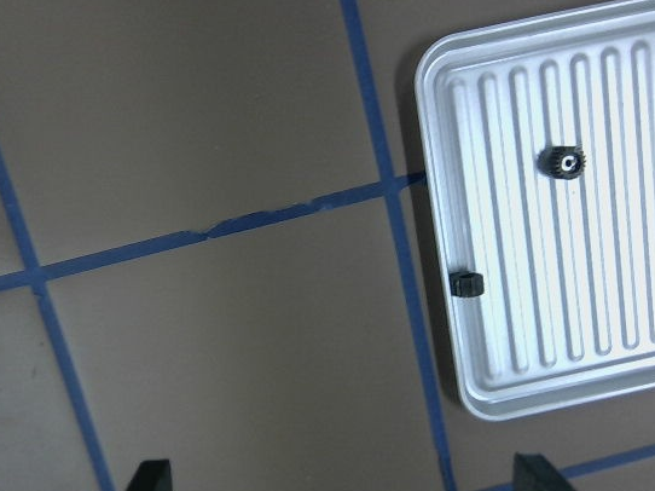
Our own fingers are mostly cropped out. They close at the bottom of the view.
1. How much more forward travel do the fingers need to be level with the ribbed metal tray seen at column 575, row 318? Give it in centimetres.
23.7 centimetres
2. In which direction and by how much should the end effector translate sideways to align with the ribbed metal tray? Give it in centimetres.
18.3 centimetres to the right
